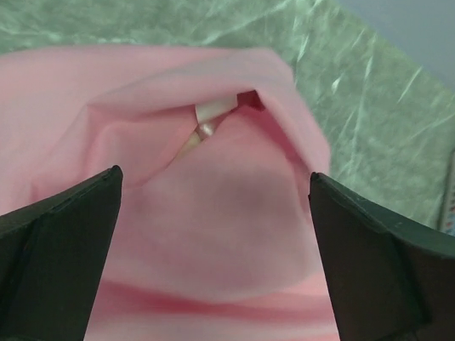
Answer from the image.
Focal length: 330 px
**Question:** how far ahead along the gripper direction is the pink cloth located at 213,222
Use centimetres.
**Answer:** 2.1 cm forward.

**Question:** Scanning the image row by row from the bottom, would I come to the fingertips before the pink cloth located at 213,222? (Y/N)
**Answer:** N.

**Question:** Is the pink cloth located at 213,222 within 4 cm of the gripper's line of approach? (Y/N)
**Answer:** N

